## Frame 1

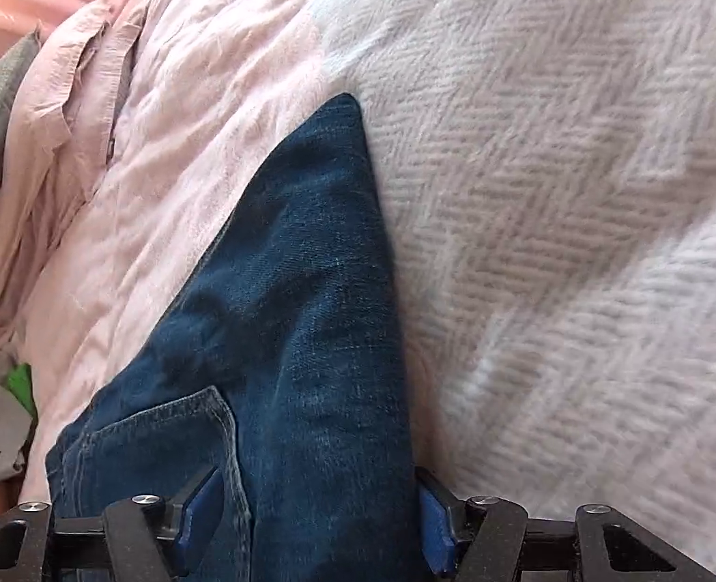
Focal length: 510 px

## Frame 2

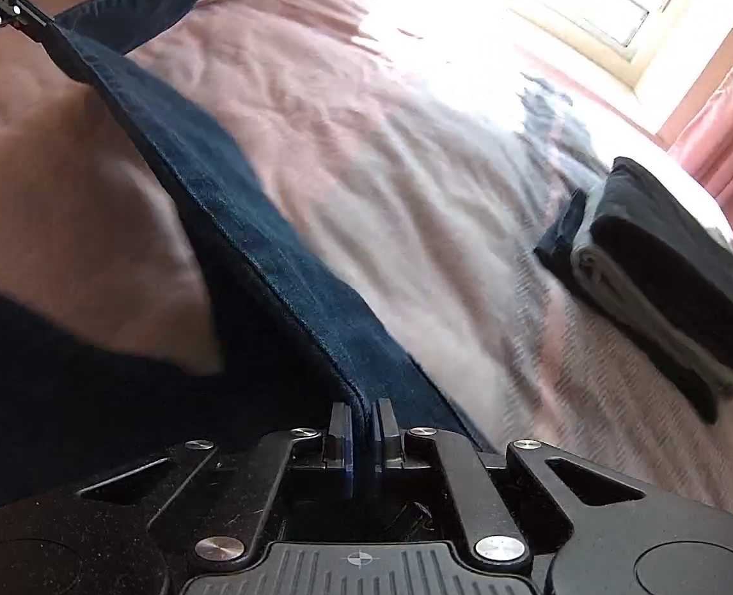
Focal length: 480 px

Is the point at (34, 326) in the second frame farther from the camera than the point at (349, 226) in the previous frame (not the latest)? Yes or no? Yes.
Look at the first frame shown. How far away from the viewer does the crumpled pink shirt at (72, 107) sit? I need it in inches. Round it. ~26 in.
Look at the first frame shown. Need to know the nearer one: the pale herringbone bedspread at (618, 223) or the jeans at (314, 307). The pale herringbone bedspread.
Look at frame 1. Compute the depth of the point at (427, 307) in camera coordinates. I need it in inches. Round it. ~6 in.
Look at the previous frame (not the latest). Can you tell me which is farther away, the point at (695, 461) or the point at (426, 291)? The point at (426, 291).
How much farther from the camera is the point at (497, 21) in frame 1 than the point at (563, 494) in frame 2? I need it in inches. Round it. 4 in.
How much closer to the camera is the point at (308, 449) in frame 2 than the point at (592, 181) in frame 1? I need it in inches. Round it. 1 in.
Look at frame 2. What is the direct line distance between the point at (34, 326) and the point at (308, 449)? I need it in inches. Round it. ~11 in.
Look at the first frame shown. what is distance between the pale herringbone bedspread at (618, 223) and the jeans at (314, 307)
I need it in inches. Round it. ~4 in.
